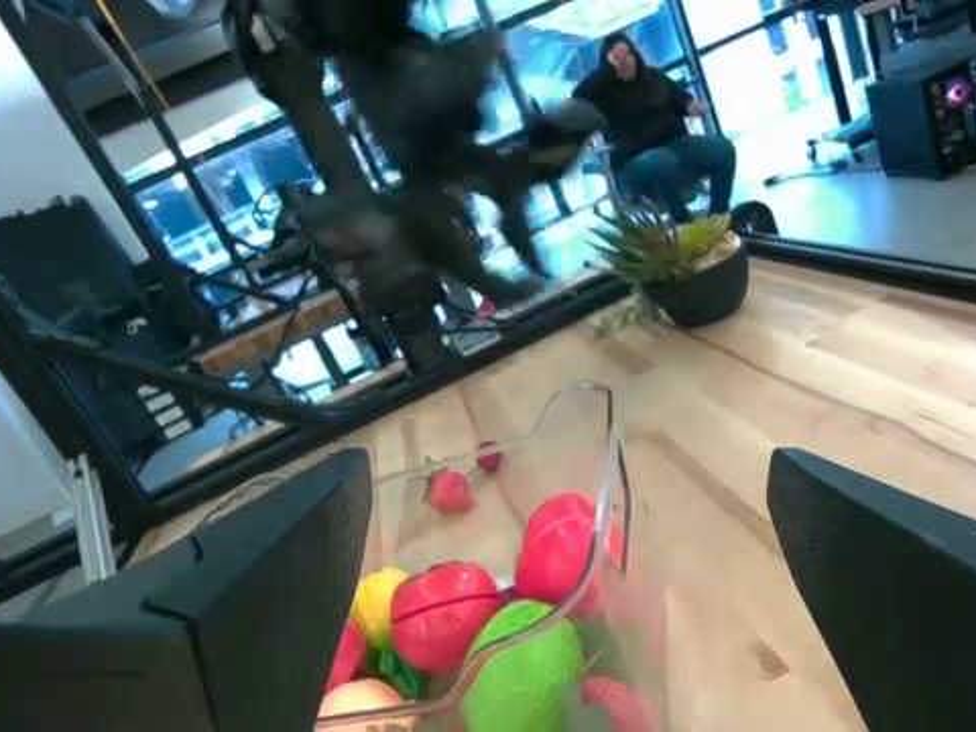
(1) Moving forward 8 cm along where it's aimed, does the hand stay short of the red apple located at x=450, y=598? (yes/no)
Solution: Yes
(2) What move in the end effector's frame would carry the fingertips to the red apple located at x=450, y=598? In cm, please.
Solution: It's 4.6 cm left, 15.6 cm down and 15.7 cm forward in the gripper's frame.
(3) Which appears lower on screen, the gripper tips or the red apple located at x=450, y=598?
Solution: The red apple located at x=450, y=598 is lower in the picture.
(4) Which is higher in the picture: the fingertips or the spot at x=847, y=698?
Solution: The fingertips are higher in the picture.
